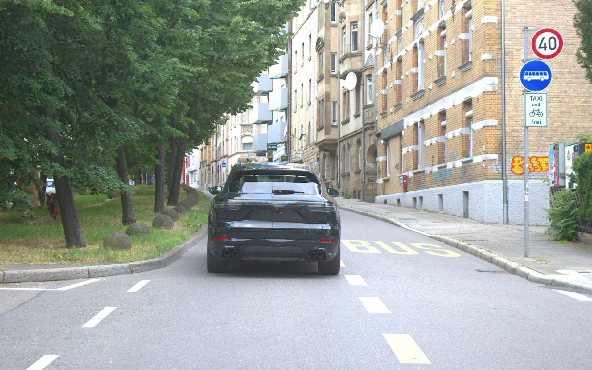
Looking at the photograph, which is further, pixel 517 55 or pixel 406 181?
pixel 406 181

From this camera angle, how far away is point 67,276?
46.7 ft

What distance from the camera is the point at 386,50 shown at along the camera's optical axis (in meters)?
53.4

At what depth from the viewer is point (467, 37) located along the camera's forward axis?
36767 millimetres

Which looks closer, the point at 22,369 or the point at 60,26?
the point at 22,369

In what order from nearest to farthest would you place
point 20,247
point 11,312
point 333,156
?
point 11,312
point 20,247
point 333,156

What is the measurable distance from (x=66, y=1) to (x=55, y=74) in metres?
1.17

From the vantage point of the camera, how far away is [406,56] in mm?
47845

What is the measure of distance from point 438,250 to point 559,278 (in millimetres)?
6597

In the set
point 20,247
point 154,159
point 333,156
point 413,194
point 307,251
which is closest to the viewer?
point 307,251

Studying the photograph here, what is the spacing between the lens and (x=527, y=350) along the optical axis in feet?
30.6

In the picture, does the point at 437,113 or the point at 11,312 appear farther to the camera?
the point at 437,113

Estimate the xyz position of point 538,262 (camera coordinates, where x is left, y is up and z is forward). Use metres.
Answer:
(-4.35, -1.45, 18.84)

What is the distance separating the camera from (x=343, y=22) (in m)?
66.1

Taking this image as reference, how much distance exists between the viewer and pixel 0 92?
59.7 feet

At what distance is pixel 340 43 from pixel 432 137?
943 inches

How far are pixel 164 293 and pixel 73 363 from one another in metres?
4.72

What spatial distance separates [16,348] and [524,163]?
26.4m

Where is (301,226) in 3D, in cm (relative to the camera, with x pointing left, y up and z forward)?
(-10, -62, 1460)

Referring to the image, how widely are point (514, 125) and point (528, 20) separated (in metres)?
3.32

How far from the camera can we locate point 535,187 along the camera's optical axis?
109ft

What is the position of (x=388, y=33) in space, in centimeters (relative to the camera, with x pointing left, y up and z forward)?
(-448, 696, 5011)

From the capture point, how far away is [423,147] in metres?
44.3
